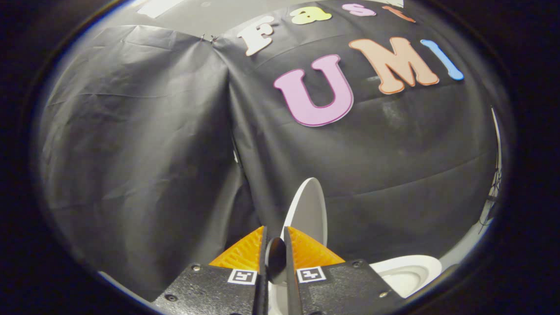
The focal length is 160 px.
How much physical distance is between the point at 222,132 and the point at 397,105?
66.6 centimetres

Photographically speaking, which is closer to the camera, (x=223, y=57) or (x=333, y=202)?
(x=333, y=202)

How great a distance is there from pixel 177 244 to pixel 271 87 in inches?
29.21

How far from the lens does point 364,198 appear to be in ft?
1.467

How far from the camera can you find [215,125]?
1.835 ft

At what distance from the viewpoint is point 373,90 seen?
0.436 metres

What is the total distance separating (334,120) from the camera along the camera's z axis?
0.505 metres

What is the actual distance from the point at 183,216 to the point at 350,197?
0.502 m

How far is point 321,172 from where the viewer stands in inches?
20.10

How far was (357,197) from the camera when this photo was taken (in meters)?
0.456

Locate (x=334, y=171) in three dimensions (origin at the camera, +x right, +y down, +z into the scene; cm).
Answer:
(17.5, 5.1, 49.2)

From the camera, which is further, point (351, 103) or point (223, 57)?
point (223, 57)

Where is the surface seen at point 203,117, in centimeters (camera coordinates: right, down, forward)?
(-28.1, -16.7, 51.6)

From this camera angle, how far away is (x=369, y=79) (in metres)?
0.438

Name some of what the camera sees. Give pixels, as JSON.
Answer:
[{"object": "white toilet bowl", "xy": [409, 272]}]

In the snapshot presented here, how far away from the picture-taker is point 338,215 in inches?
18.80

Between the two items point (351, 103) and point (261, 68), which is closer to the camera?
point (351, 103)

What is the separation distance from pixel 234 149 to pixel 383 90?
629mm
